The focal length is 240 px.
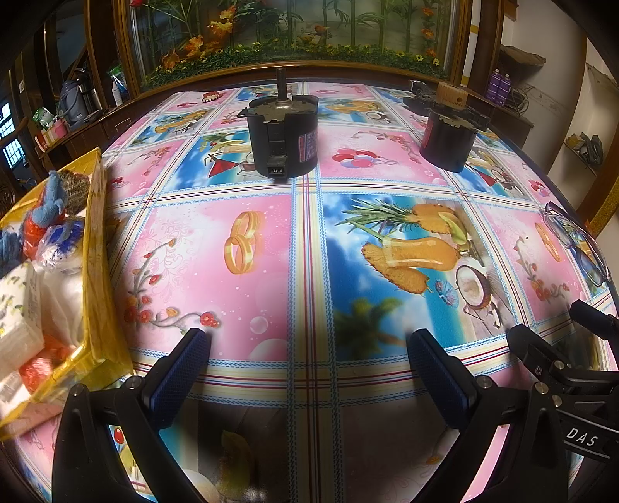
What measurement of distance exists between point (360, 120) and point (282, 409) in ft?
1.135

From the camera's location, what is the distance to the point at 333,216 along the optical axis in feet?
0.556

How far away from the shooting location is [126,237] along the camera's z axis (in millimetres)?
161

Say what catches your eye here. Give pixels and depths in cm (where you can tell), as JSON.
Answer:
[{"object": "patterned tablecloth", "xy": [270, 240], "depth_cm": 15.6}, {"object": "yellow box", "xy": [94, 271]}, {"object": "black motor", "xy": [282, 135], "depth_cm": 16.2}, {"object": "wooden cap", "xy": [451, 94], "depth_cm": 16.4}]

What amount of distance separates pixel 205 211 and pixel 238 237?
0.044 meters

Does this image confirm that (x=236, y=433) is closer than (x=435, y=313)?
Yes

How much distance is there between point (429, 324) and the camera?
120 mm

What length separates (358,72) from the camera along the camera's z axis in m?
0.891

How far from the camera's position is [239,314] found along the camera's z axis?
0.409ft

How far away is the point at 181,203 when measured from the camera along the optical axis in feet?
0.598

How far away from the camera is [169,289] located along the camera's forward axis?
5.22 inches

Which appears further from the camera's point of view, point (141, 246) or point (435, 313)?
point (141, 246)

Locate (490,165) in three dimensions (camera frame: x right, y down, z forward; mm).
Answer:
(258, -137, 245)

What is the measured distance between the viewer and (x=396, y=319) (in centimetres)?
12.3

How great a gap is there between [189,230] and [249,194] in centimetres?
5.7

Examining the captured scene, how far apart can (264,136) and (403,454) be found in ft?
0.728

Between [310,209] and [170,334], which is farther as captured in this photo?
[310,209]

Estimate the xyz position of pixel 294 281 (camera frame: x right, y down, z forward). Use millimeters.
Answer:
(-9, 12, 137)
